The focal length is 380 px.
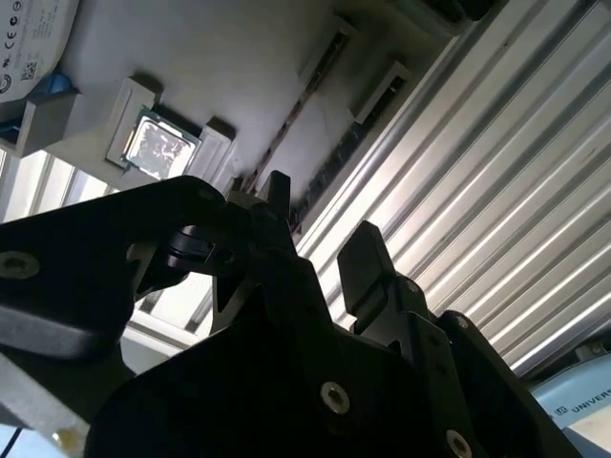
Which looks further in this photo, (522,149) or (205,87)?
(522,149)

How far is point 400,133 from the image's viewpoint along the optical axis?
0.756ft

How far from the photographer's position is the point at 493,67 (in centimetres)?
21.2

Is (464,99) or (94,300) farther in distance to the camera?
(464,99)

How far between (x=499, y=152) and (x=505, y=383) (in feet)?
0.603

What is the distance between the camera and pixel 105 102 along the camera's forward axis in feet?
0.701

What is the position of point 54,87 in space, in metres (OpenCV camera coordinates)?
(-0.135, -0.076, 0.202)

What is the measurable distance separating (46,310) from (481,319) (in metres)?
0.310

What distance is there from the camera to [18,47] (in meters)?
0.165

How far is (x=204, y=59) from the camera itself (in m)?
0.203

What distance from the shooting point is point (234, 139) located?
224mm

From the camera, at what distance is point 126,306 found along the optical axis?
0.069 metres

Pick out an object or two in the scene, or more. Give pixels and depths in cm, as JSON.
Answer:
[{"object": "square silver processor", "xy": [158, 147], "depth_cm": 21.6}]

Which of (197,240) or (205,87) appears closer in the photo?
(197,240)

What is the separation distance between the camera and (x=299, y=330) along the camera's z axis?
0.243 feet

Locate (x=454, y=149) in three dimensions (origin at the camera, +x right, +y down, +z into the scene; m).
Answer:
(0.094, -0.050, 0.235)

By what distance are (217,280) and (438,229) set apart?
196mm

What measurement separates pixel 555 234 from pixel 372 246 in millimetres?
201
